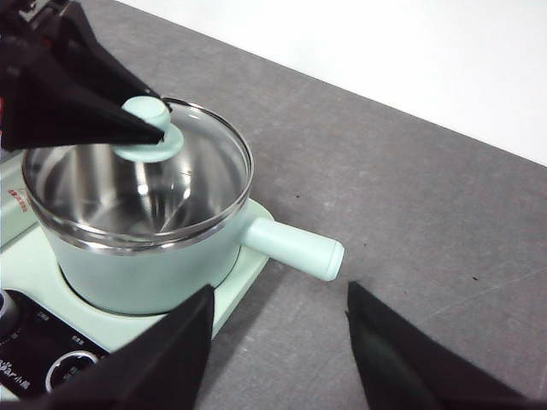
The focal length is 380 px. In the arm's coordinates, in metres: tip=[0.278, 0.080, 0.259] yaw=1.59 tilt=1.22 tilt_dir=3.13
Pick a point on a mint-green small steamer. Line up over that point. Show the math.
Mint-green small steamer: at (128, 265)
Going straight down, the gripper lands: below the image
Offset right in the image ≈ -0.088 m
Offset up in the image ≈ 0.086 m
Image right, in the arm's axes = (cos(yaw), sin(yaw)) = (cos(1.59), sin(1.59)) = (-0.019, 1.000)
Image up, in the arm's axes = (-sin(yaw), cos(yaw)) = (-1.000, -0.019)
Move = offset right · image right + offset up · image up = -0.088 · (-0.019, 1.000) + 0.086 · (-1.000, -0.019) = (-0.084, -0.090) m
New position = tip + move = (0.278, 0.080) + (-0.084, -0.090) = (0.194, -0.010) m
Length of the move = √((-0.084)² + (-0.090)²) = 0.123 m
Lined up before moving (within 0.02 m)? 0.123 ≥ 0.02, so no
